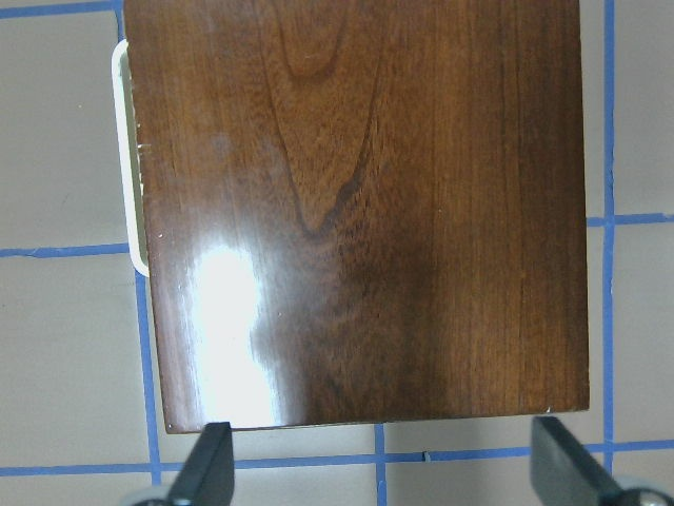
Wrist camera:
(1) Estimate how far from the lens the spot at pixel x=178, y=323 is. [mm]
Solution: 294 millimetres.
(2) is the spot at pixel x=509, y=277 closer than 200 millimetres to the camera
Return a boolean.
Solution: False
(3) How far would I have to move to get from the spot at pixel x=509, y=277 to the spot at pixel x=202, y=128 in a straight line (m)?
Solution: 0.200 metres.
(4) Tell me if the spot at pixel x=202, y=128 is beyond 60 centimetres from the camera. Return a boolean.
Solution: False
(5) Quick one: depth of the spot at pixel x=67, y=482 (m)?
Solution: 0.529 metres.
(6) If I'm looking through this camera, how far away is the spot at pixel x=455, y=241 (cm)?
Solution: 28.8 centimetres.
